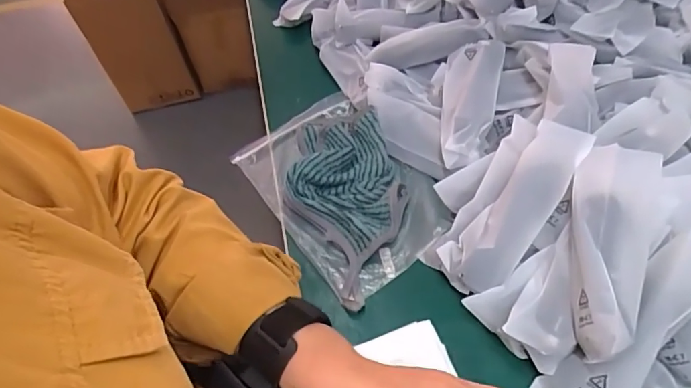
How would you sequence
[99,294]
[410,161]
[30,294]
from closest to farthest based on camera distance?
1. [30,294]
2. [99,294]
3. [410,161]

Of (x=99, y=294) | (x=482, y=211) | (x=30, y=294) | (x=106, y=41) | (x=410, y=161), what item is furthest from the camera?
(x=106, y=41)

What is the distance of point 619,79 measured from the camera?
1.409ft

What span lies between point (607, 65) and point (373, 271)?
0.28 metres

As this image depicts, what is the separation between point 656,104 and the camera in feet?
1.35

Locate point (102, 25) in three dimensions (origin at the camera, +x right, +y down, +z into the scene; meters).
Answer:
(-0.743, -0.518, 1.494)

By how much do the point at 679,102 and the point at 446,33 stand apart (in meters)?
0.22

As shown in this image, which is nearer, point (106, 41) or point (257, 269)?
point (257, 269)

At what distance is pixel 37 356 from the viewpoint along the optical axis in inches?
7.55

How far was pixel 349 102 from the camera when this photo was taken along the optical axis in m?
0.54

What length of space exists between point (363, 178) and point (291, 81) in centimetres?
27.9

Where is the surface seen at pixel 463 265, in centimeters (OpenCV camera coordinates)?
(9.4, 5.7, 38.7)

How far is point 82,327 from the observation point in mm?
209

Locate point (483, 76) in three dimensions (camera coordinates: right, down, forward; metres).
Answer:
(0.132, -0.113, 0.467)

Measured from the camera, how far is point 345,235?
0.44 metres

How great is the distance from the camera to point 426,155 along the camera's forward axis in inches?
18.65

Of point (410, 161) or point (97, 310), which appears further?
point (410, 161)

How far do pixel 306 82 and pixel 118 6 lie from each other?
107.2 cm

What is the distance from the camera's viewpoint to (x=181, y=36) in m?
1.51

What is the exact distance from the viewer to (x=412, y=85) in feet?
1.69

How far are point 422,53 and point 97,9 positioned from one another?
1314 mm

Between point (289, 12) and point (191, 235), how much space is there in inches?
15.49
